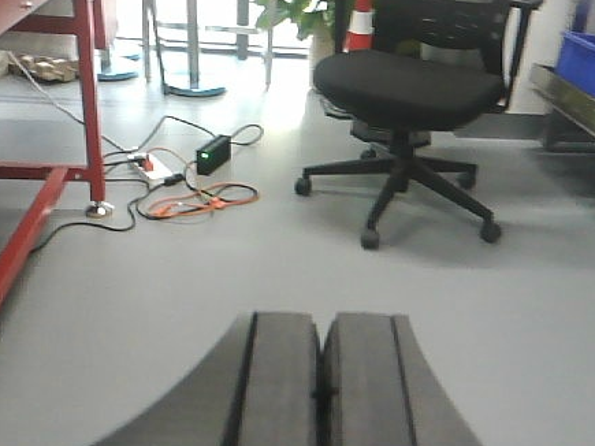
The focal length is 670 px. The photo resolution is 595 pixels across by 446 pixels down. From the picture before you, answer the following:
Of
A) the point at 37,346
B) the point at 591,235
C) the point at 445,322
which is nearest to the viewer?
the point at 37,346

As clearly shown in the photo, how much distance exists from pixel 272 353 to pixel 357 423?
0.065 feet

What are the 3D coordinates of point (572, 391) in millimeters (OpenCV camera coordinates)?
(613, 377, 1509)

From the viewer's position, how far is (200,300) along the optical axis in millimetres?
1679

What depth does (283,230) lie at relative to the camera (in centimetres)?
201.7

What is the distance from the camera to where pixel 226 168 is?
2.314 metres

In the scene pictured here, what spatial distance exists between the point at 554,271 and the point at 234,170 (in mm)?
1087

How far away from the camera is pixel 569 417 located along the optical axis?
143.5cm

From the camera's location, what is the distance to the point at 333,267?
1861 mm

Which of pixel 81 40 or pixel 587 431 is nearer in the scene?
pixel 587 431

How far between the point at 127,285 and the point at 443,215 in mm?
984

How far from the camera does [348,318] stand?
4.38 inches

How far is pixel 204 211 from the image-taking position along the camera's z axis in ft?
6.650

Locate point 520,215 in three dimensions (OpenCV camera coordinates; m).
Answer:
(0.738, -0.025, 2.229)

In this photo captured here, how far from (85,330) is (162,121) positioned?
1.246 meters

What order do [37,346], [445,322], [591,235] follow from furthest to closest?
[591,235] → [445,322] → [37,346]

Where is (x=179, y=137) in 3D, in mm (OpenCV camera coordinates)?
(-415, -303, 2389)

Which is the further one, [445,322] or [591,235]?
[591,235]

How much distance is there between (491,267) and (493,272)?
19mm

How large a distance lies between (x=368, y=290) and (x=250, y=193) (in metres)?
0.641

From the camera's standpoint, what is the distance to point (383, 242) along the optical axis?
192.8 cm

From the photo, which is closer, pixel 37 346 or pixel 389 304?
pixel 37 346

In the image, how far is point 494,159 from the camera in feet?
8.896
